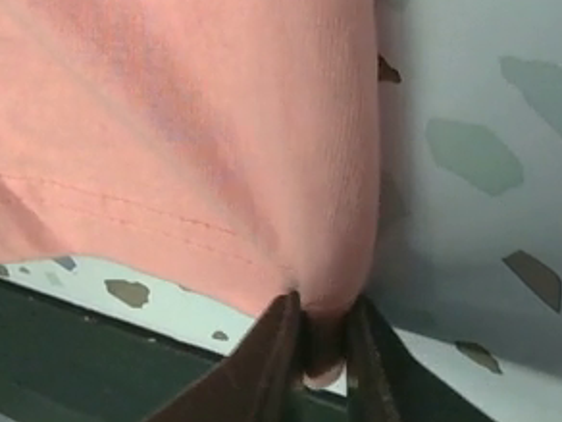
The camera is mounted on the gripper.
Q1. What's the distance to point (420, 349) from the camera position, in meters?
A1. Approximately 0.106 m

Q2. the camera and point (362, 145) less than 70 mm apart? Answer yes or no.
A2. No

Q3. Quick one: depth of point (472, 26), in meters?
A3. Approximately 0.095 m

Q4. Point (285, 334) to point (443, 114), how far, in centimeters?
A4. Approximately 4.3 cm

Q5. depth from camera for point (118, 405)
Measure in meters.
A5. Approximately 0.271 m

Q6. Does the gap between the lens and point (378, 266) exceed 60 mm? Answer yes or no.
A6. Yes

